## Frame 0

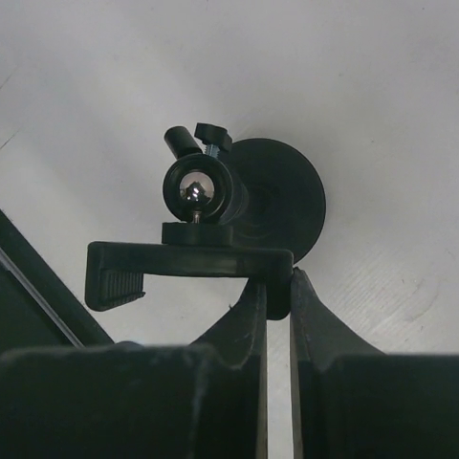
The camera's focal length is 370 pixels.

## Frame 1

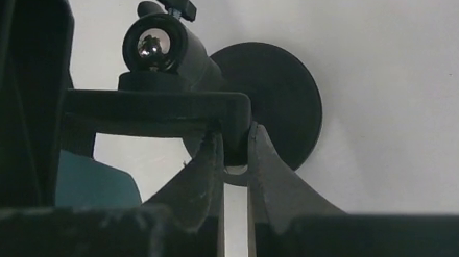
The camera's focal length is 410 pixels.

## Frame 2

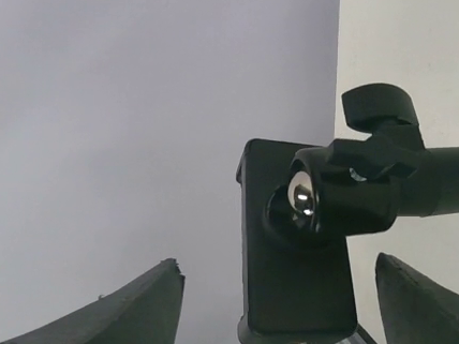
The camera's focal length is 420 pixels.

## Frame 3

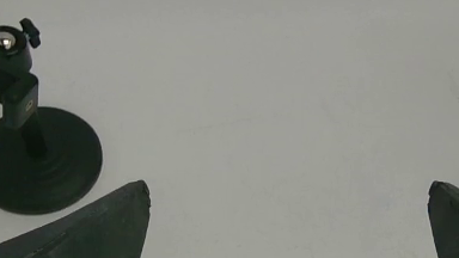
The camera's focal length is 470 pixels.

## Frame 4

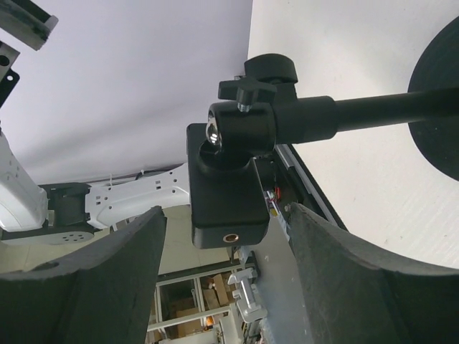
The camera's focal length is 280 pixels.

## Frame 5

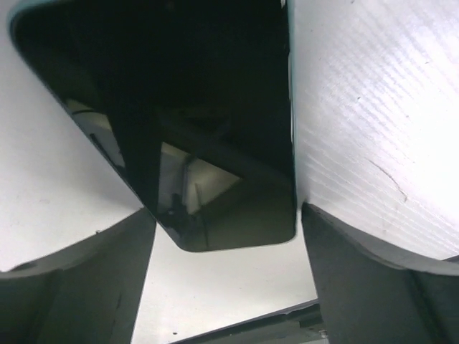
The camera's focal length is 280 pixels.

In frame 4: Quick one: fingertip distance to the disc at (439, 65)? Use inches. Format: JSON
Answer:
{"value_in": 6.9}
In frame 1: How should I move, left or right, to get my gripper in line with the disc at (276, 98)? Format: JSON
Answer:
{"value": "right"}
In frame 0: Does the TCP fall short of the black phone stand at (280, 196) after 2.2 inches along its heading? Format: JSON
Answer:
{"value": true}
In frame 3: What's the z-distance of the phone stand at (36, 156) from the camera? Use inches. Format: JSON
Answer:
{"value_in": 17.2}
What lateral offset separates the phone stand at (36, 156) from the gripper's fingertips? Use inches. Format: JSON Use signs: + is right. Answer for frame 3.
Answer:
{"right_in": -9.4}
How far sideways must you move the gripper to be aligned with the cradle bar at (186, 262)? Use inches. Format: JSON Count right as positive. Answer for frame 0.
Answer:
{"right_in": -1.3}
